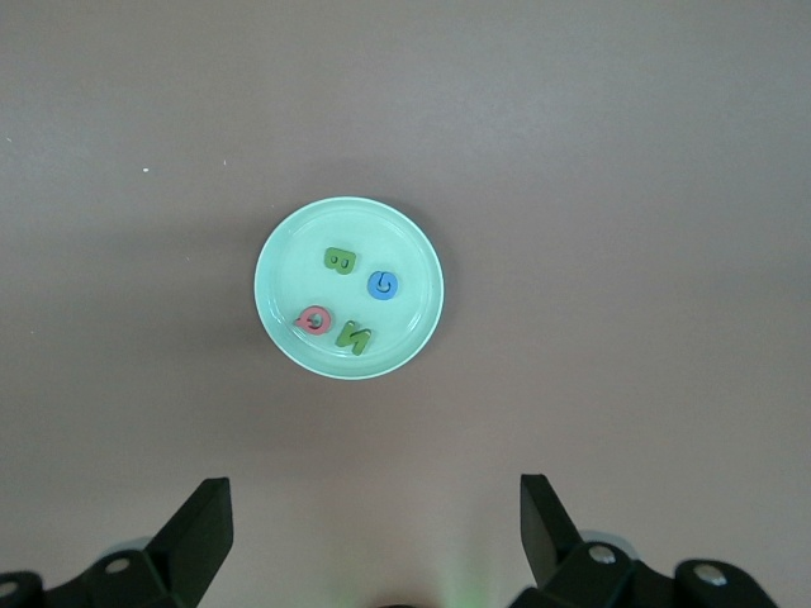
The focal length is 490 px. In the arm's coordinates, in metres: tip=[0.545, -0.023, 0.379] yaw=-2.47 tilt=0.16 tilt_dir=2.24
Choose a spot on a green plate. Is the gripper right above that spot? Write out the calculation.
Green plate: pixel (347, 285)
Spot straight below the gripper: (394, 266)
Offset right in the image ≈ -0.051 m
Offset up in the image ≈ -0.021 m
Image right, in the arm's axes = (cos(yaw), sin(yaw)) = (cos(-2.47), sin(-2.47)) = (-0.783, -0.622)
Image up, in the arm's axes = (-sin(yaw), cos(yaw)) = (0.622, -0.783)
Move = offset right × image right + offset up × image up = -0.051 × (-0.783, -0.622) + (-0.021) × (0.622, -0.783) = (0.027, 0.048) m
Target = tip + move = (0.545, -0.023) + (0.027, 0.048) = (0.572, 0.025) m
Distance to move = √(0.027² + 0.048²) = 0.055 m
Lined up (within 0.02 m)? 0.055 ≥ 0.02, so no
